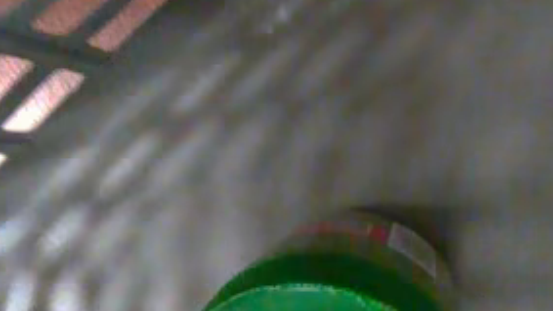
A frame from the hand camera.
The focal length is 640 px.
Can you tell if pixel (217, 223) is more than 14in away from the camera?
No
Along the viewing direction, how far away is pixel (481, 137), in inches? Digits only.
7.3
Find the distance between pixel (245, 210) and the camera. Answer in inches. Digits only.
8.2
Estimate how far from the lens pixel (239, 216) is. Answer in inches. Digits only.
8.2
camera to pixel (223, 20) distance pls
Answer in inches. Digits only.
8.0
